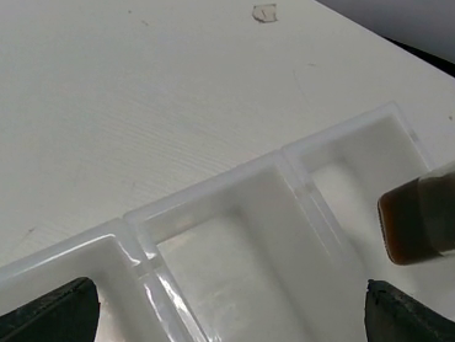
Say whether the rack at (231, 256) is less than 400 millimeters from the pincer tips. Write 1 for yes and 0 for no.
=> 1
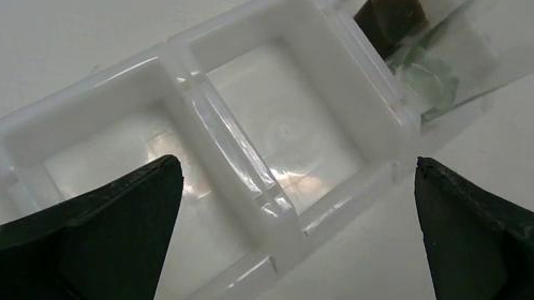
Say whether the white rack at (245, 179) is less than 200 millimeters from the pincer tips. Write 1 for yes and 0 for no.
=> 1
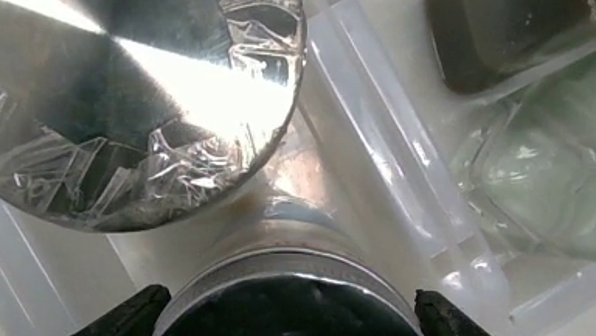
Say whether the rack at (365, 150) is less than 40 millimeters from the pincer tips. Write 1 for yes and 0 for no.
=> 0
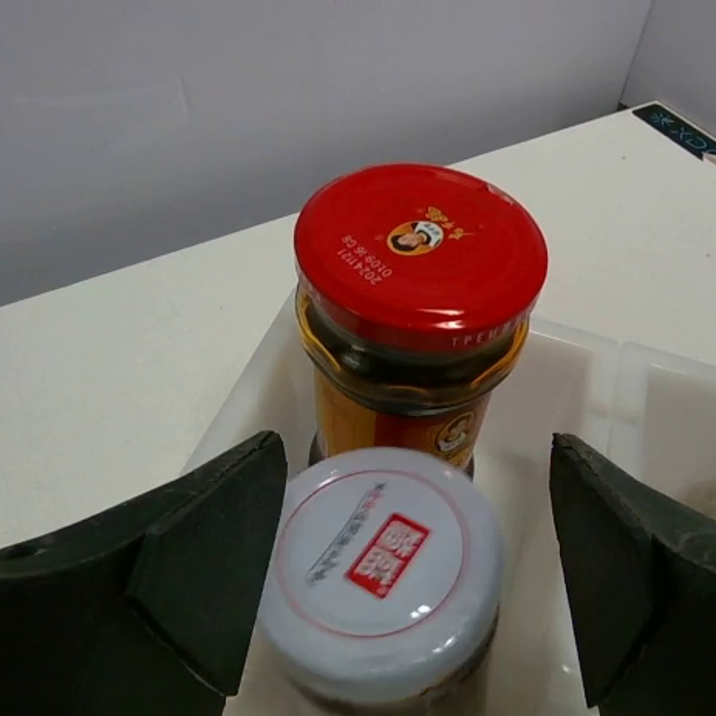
Say whether the red-lidded brown jar at (419, 255) is less than 70 millimeters from the pincer tips. Write 1 for yes and 0 for no.
=> 1
